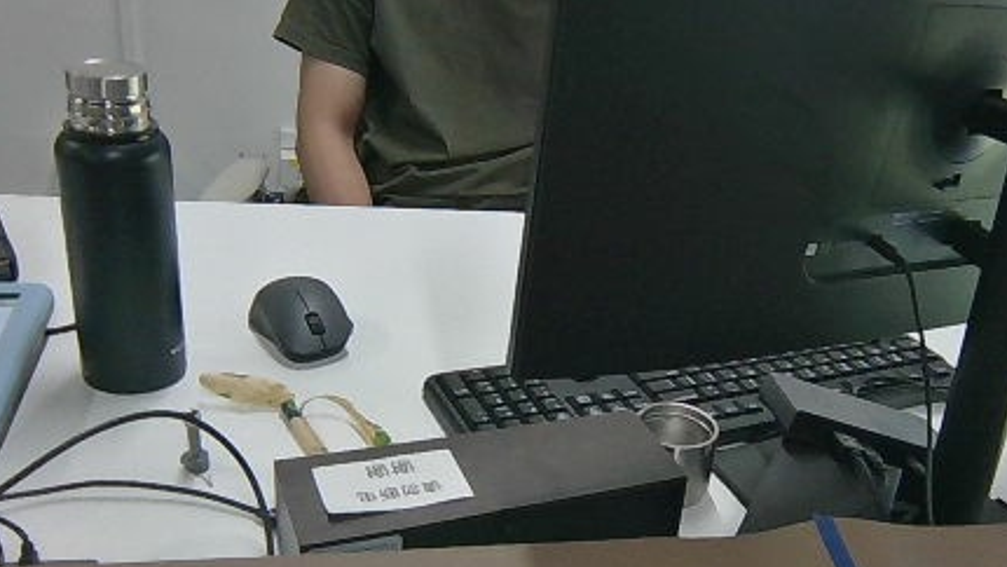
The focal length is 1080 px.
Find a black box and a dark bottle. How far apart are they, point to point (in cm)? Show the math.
Black box: at (577, 479), depth ≈ 63.6 cm
Dark bottle: at (113, 155), depth ≈ 70.3 cm
Offset in the image plane ≈ 36.6 cm
Depth offset = 70.3 − 63.6 = 6.7 cm
Total distance = √(offset in the image plane² + depth offset²) = √(36.6² + 6.7²) = 37.2 cm
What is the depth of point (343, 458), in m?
0.628
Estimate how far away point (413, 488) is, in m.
0.607
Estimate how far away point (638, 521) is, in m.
0.648
